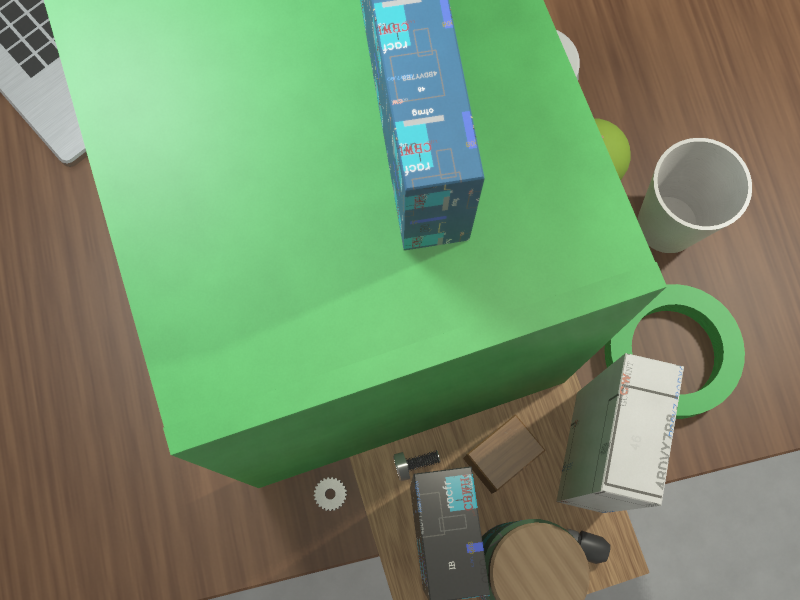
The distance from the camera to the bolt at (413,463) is 76.3 centimetres.
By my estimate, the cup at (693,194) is 81.5 centimetres from the camera.
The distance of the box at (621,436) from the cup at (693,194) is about 29.3 centimetres.
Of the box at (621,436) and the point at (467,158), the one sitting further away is the box at (621,436).
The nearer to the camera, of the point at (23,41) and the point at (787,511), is the point at (23,41).
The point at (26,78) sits 85.0 centimetres from the camera.
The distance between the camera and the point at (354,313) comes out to 48.9 centimetres.
